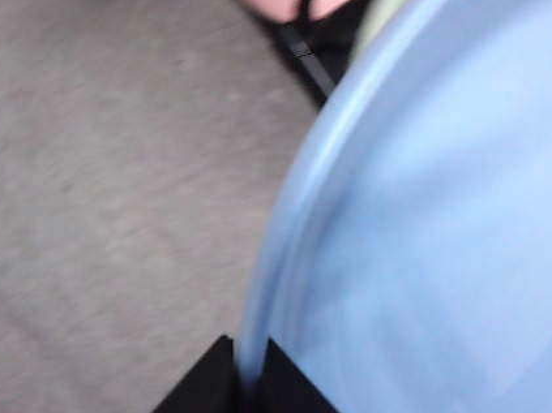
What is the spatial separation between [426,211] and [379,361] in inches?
1.78

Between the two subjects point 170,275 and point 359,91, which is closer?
point 359,91

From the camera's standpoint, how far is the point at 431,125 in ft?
0.494

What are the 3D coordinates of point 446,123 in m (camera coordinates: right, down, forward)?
(0.043, -0.021, 0.153)

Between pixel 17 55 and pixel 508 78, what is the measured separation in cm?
30.6

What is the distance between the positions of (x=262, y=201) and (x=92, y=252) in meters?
0.114

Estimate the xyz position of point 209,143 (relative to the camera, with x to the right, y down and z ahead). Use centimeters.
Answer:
(-4.4, -4.2, 38.8)

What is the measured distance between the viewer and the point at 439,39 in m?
0.138

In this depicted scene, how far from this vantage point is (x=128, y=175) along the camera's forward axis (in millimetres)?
365

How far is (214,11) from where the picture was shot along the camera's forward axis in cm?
41.5

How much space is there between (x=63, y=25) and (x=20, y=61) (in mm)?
38

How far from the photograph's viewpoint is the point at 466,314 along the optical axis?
0.598ft

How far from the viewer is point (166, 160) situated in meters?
0.375

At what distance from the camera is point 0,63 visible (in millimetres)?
357

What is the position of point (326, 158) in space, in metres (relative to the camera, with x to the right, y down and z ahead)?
(0.009, -0.009, 0.107)

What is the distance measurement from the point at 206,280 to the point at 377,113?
0.248m

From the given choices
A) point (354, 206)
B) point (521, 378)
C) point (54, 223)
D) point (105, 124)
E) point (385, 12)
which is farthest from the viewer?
point (105, 124)

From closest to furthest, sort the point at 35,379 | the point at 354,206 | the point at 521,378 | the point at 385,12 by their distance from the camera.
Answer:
1. the point at 354,206
2. the point at 521,378
3. the point at 385,12
4. the point at 35,379

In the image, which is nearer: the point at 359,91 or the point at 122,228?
the point at 359,91

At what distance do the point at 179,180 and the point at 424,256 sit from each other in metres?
0.233

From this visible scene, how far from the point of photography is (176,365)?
1.144ft

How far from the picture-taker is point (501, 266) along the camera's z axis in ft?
0.601
